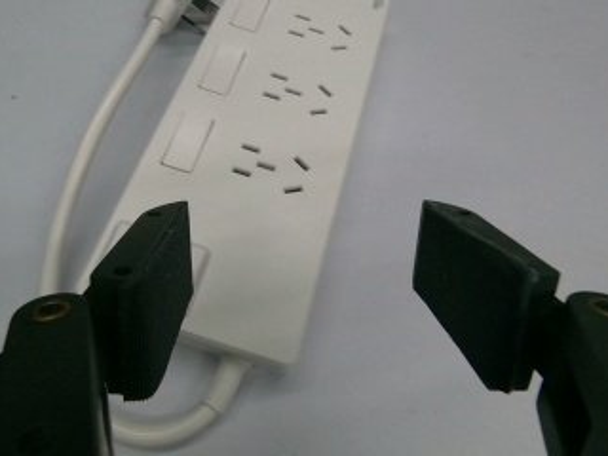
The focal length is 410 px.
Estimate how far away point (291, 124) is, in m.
0.186
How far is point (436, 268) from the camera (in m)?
0.097
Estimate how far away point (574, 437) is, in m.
0.061
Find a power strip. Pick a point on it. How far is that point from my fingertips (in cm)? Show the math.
Where the fingertips would meet: pixel (314, 235), depth ≈ 11.2 cm
Power strip: pixel (247, 154), depth ≈ 17.7 cm
Ahead = object depth − fingertip depth = 17.7 − 11.2 = 6.5 cm
Right of the fingertips ≈ -2.3 cm
Down from the fingertips ≈ -3.3 cm
Straight-line distance = √(ahead² + right² + down²) = √(6.5² + (-2.3)² + (-3.3)²) = 7.6 cm
